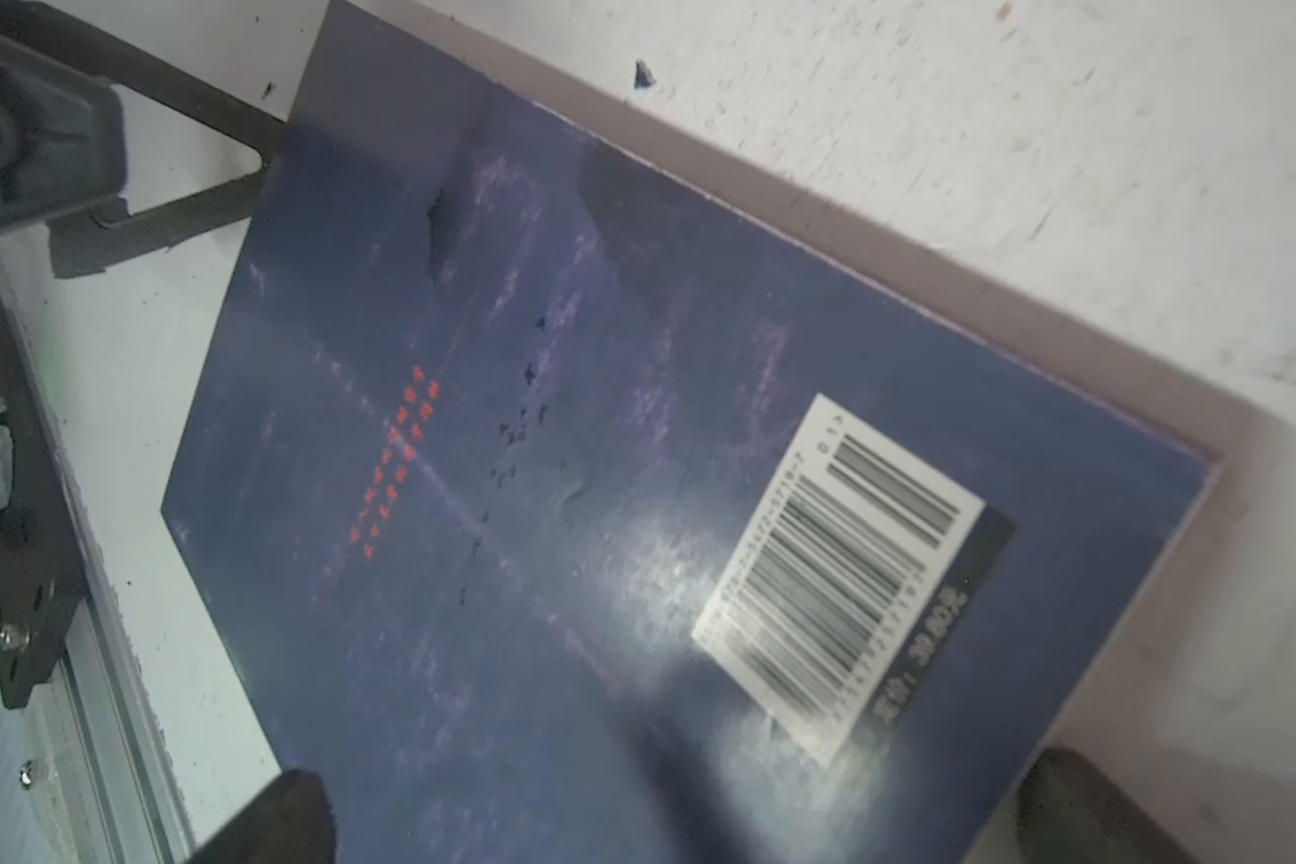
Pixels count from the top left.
| the navy book at (x=669, y=567) depth value (centimeters) | 11.8 |
| the barcode label at (x=861, y=524) depth value (centimeters) | 10.1 |
